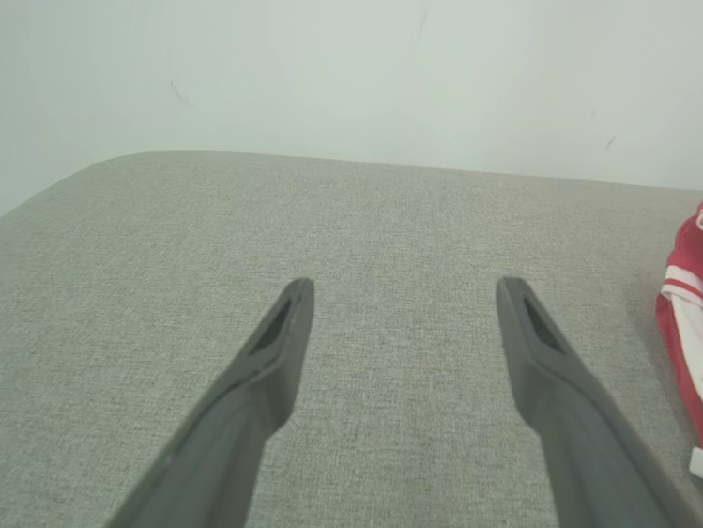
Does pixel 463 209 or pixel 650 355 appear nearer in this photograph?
pixel 650 355

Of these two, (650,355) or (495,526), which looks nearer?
(495,526)

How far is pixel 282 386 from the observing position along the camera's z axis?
85mm

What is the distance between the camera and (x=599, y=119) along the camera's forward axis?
591mm

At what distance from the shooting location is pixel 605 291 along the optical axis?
27.3 cm

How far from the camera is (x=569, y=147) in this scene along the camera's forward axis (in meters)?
0.614

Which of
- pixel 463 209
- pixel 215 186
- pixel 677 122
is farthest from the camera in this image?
pixel 677 122

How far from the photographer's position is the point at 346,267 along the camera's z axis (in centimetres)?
29.7

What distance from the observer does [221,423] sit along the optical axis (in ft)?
0.237

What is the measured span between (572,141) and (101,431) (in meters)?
0.631

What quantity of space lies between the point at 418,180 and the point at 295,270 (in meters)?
0.187

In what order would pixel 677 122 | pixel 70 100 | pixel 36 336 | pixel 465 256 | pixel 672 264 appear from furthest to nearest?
pixel 70 100 → pixel 677 122 → pixel 465 256 → pixel 36 336 → pixel 672 264

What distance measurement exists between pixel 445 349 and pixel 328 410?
69 millimetres

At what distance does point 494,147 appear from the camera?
2.065 ft

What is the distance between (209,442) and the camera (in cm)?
6.9

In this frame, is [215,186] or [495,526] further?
[215,186]

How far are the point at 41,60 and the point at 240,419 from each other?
0.742 m

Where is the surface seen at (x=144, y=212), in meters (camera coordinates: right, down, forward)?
(-0.163, -0.040, 0.376)

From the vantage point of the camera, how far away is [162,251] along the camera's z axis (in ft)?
1.054

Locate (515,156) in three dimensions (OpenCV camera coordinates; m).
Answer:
(0.235, -0.154, 0.632)

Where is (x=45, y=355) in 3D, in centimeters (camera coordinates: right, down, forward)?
(-15.8, 4.8, 24.6)

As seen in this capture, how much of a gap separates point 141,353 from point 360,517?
14.2 centimetres

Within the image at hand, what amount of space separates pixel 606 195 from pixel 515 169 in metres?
0.240
